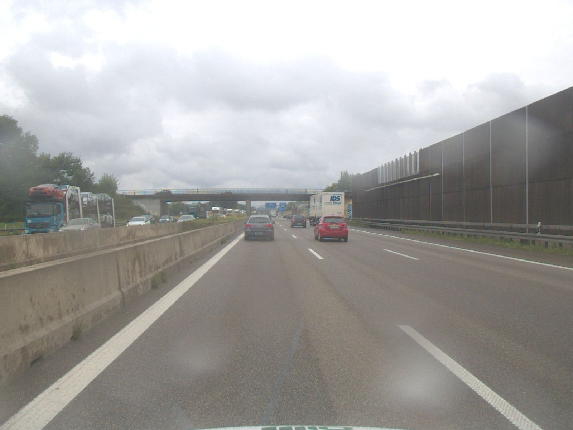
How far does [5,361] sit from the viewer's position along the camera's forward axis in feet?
16.3

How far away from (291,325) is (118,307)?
275 centimetres

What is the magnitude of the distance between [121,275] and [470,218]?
34766mm

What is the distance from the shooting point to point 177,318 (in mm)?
8412

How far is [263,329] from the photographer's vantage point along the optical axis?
7790 millimetres

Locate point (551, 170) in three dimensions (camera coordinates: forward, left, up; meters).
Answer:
(28.99, -13.17, 2.14)

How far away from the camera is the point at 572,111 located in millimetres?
26916

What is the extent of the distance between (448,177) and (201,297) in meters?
37.7

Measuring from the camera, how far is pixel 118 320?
26.8 ft

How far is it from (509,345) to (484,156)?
32.9m

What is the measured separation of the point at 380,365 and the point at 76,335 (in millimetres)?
3592

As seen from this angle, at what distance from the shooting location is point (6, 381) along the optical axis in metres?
4.99

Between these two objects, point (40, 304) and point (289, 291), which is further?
point (289, 291)

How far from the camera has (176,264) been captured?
569 inches

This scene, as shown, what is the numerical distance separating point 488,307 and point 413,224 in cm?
4136

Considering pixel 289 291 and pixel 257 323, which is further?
pixel 289 291

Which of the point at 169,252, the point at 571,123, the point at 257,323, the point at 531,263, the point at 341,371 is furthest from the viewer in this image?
the point at 571,123

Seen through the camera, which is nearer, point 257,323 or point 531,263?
point 257,323

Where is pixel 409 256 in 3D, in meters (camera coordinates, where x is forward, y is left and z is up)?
(21.38, -4.51, -1.46)

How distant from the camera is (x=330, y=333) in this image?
7527 mm

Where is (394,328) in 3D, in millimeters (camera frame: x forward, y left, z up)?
(7750, -1445, -1448)

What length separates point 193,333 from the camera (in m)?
7.45

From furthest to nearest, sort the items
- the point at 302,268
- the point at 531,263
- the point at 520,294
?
the point at 531,263 → the point at 302,268 → the point at 520,294
